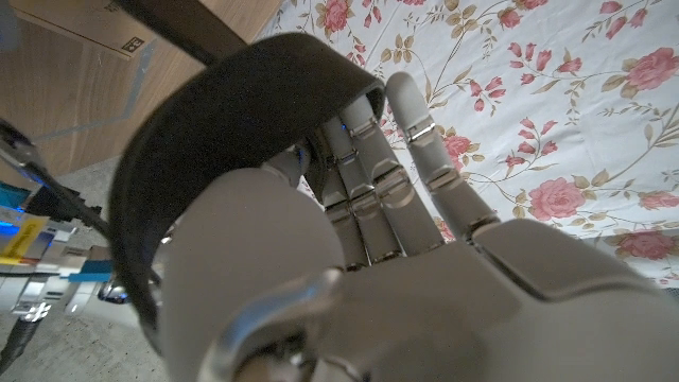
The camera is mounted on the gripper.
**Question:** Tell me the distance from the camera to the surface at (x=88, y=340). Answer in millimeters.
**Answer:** 555 mm.

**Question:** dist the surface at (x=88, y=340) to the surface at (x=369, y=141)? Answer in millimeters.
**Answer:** 819 mm.

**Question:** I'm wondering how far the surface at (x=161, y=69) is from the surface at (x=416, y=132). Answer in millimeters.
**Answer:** 562 mm.

